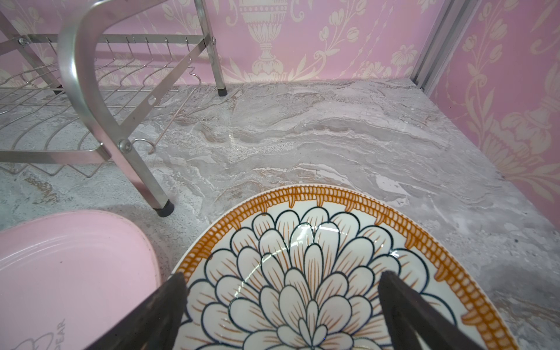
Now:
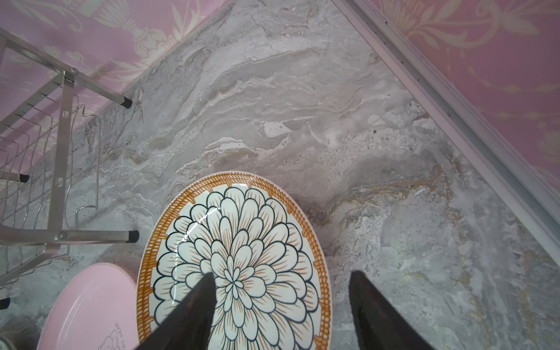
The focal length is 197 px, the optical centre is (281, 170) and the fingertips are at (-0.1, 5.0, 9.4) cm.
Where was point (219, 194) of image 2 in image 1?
[326, 214]
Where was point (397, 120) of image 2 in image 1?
[542, 241]
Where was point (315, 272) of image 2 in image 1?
out of view
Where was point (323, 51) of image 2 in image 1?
[444, 148]
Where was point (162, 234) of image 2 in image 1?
[237, 221]
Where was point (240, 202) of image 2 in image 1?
[347, 236]
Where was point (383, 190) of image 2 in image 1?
[544, 315]
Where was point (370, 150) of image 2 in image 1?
[514, 258]
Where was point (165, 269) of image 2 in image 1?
[213, 271]
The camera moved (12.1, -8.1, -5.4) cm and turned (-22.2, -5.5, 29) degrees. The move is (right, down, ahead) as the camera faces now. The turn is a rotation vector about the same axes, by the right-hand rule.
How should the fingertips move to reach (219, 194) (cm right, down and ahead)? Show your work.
Same point in image 1: (326, 214)
Lens distortion: small
Corrected for the turn = (326, 214) rotated by (22.2, 5.5, -29) degrees = (343, 106)
Disparity in x = 343 − 219 = 124 px
Pixels from centre = 343 − 281 = 62 px
Depth = (focal length × move right − pixels from centre × move ahead) ÷ disparity = (197 × 12.1 − 62 × (-5.4)) ÷ 124 = (2383.7 − (-334.8)) ÷ 124 = 2718.5 ÷ 124 = 21.9 cm
Right of the camera ≈ -6.9 cm
Down from the camera ≈ 2.5 cm
From the fingertips = (right, down, depth) − fingertips = (-6.9, 2.5, 21.9) − (-0.1, 5.0, 9.4) = (-6.8, -2.5, 12.5) cm
Is that point where the fingertips would close? no
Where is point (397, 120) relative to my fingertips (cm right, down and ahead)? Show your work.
Same point in image 1: (542, 241)
Lens distortion: small
Corrected for the turn = (542, 241) rotated by (22.2, 5.5, -29) degrees = (607, -1)
Disparity in x = 607 − 397 = 210 px
Pixels from centre = 607 − 281 = 326 px
Depth = (focal length × move right − pixels from centre × move ahead) ÷ disparity = (197 × 12.1 − 326 × (-5.4)) ÷ 210 = (2383.7 − (-1760.4)) ÷ 210 = 4144.1 ÷ 210 = 19.7 cm
Right of the camera ≈ 11.6 cm
Down from the camera ≈ -4.8 cm
From the fingertips = (right, down, depth) − fingertips = (11.6, -4.8, 19.7) − (-0.1, 5.0, 9.4) = (11.7, -9.8, 10.3) cm
Is that point where the fingertips would close? no
